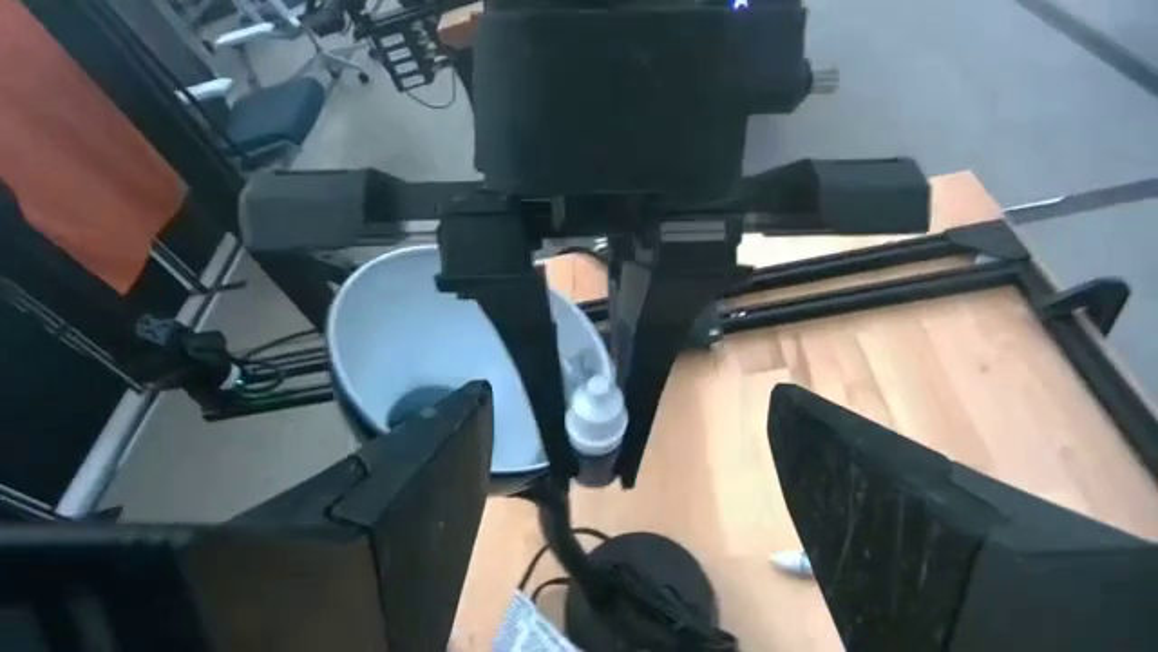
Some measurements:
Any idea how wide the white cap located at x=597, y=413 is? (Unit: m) 0.018
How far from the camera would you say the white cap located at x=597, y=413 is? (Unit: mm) 167
